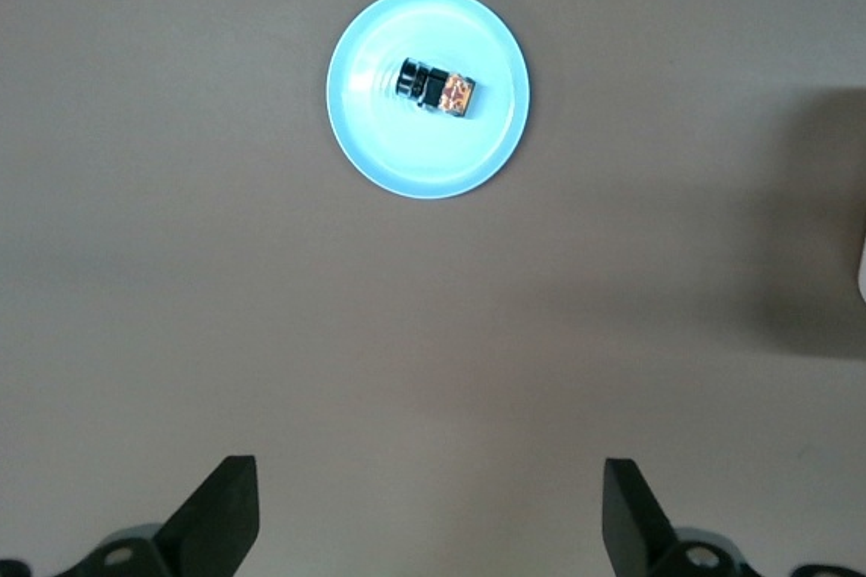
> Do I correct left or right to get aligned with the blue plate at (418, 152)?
left
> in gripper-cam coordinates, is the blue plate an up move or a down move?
up
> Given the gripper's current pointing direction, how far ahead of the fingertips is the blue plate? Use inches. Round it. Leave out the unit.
16
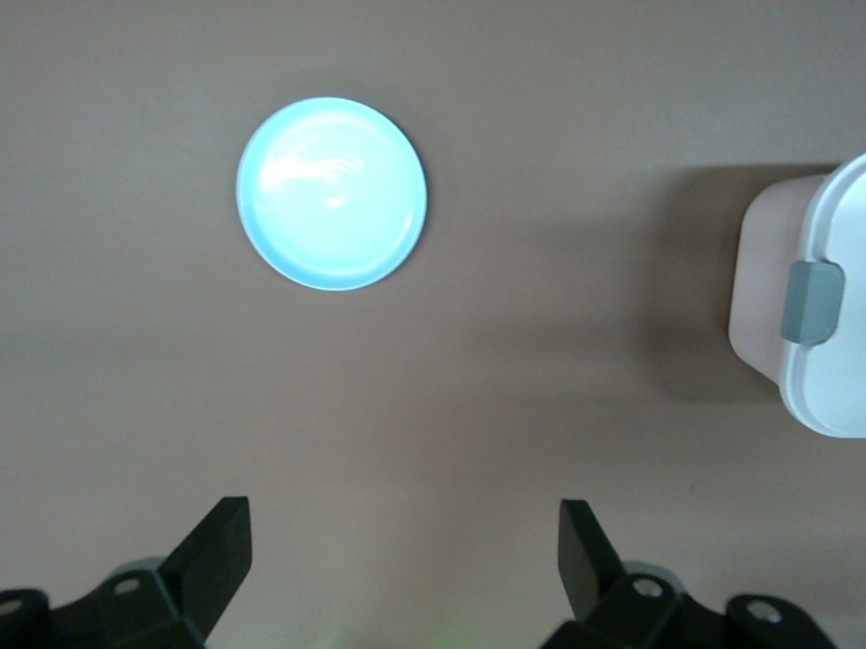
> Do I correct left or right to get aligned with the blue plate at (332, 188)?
left
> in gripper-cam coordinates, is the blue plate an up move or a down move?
up
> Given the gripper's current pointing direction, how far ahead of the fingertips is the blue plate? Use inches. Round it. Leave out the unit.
15
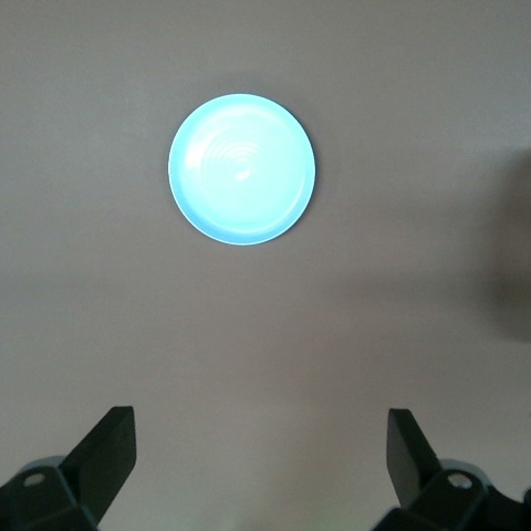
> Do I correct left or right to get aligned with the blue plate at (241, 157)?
left
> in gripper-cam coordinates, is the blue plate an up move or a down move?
up
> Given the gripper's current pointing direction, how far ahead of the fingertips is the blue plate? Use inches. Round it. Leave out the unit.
16
